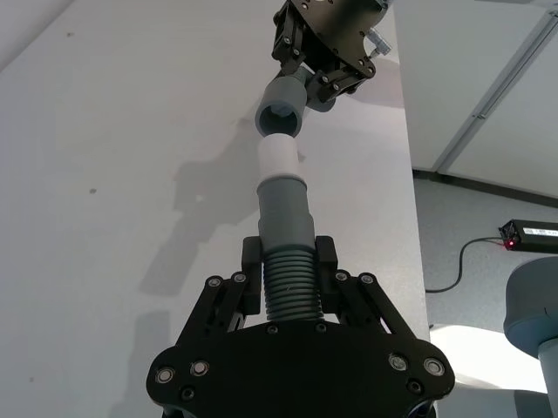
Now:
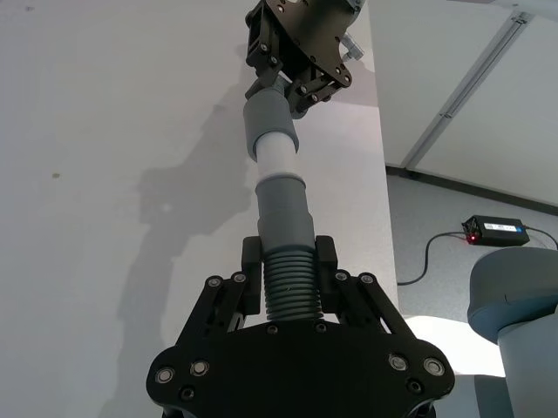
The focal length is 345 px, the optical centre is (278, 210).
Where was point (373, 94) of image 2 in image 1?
[400, 95]
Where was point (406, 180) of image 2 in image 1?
[438, 184]
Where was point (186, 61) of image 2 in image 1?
[210, 68]
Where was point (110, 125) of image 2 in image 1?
[137, 132]
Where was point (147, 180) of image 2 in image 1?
[171, 185]
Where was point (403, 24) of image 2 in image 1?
[432, 23]
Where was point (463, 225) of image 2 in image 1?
[500, 229]
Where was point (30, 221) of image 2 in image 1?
[60, 225]
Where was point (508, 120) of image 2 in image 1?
[550, 119]
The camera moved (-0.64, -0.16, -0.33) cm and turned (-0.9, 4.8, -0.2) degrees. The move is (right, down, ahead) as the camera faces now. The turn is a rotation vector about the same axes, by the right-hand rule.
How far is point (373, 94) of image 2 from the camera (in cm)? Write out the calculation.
Match in image 1: (400, 95)
Lens distortion: small
With the camera's turn undone = (400, 95) rotated by (0.9, -4.8, 0.2) degrees = (369, 92)
Shift in x = 369 - 373 = -4 px, too small to triangulate
Estimated depth ≈ 48.1 cm
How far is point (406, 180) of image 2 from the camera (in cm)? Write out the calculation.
Match in image 1: (438, 184)
Lens distortion: small
With the camera's turn undone = (438, 184) rotated by (0.9, -4.8, 0.2) degrees = (404, 180)
Shift in x = 404 - 406 = -2 px, too small to triangulate
Estimated depth ≈ 142.4 cm
